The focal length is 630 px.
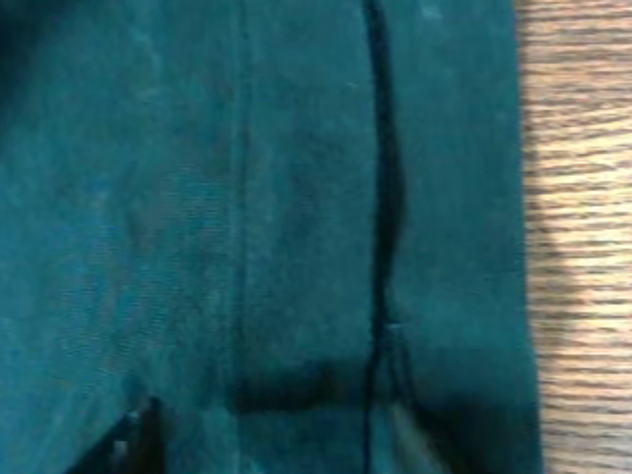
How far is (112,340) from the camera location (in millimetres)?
119

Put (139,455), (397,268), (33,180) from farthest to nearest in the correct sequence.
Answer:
(33,180)
(397,268)
(139,455)

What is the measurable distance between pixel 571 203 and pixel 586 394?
0.094 ft

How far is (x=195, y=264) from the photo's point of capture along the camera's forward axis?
111mm

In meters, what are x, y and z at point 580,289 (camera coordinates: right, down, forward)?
(0.039, 0.008, 0.094)

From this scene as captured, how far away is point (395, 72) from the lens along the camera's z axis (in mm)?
96

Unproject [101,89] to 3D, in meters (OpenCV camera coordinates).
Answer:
(-0.039, -0.027, 0.112)

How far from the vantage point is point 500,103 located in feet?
0.30

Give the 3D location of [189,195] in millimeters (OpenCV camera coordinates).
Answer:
(-22, -7, 109)

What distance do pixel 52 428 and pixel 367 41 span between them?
9.7cm

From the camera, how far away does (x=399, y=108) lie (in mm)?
97

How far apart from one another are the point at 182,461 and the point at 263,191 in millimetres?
53

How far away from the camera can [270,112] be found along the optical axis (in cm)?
10.2

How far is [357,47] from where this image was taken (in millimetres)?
96

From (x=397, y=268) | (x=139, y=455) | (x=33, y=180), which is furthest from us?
(x=33, y=180)

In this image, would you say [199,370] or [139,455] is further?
[199,370]

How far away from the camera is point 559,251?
0.310 ft

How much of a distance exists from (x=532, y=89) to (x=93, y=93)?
0.08 m

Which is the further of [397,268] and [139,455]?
[397,268]

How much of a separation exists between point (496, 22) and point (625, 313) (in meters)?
0.05

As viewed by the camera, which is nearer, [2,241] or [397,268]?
[397,268]

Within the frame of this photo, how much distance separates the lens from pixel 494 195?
0.10 m

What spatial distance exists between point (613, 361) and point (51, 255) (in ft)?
0.33
